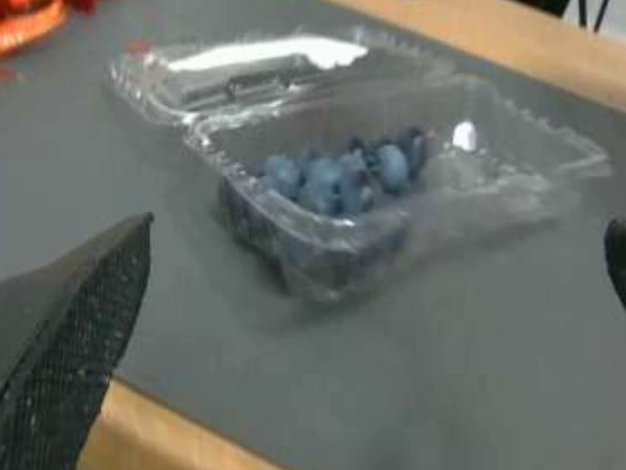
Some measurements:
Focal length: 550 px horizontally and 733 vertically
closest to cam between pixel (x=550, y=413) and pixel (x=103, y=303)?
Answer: Pixel (x=103, y=303).
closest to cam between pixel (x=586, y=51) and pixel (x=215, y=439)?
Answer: Pixel (x=215, y=439).
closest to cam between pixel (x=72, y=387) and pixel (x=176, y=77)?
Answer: Pixel (x=72, y=387).
